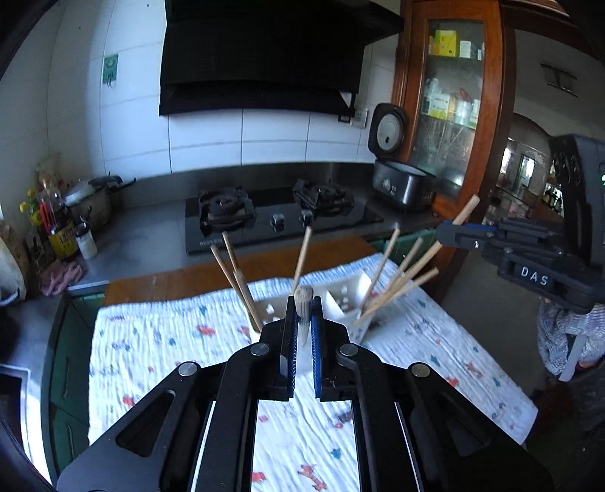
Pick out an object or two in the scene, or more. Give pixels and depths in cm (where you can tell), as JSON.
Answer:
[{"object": "rice cooker", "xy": [401, 185], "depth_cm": 97.8}, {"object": "chopstick", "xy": [304, 295]}, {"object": "gas hob", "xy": [276, 219], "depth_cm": 78.3}, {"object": "cartoon-print cloth", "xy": [151, 348], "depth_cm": 34.1}, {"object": "white slotted utensil holder", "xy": [355, 289], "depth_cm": 37.9}, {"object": "wooden cabinet", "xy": [453, 113], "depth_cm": 87.4}]

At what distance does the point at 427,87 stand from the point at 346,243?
3.463 ft

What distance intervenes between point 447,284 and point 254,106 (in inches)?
56.64

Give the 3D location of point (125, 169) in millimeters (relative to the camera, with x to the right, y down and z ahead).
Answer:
(-786, -328, 757)

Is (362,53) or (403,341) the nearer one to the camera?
(403,341)

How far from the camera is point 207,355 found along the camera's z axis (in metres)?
0.36

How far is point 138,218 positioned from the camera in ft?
2.49

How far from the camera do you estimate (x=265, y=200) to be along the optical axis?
97.0 centimetres

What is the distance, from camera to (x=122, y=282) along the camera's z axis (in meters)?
0.47

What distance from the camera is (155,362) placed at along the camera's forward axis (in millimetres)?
319

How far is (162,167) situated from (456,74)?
1.51 metres

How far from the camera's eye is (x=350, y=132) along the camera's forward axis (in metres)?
1.16

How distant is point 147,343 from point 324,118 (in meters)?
1.16

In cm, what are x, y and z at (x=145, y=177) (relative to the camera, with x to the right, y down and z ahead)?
(-70.5, -29.6, 82.3)

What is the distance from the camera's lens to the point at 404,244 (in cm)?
91.8

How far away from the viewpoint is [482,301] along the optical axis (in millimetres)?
1502

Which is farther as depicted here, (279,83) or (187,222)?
(279,83)

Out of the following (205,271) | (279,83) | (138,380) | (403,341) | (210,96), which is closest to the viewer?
(138,380)
